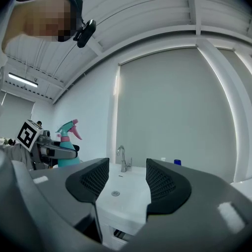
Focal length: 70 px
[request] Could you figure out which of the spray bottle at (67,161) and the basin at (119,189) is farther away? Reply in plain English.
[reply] Probably the basin.
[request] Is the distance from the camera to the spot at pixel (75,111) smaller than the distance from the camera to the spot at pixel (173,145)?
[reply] No.
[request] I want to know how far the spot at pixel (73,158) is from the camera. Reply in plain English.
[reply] Approximately 18.9 centimetres.
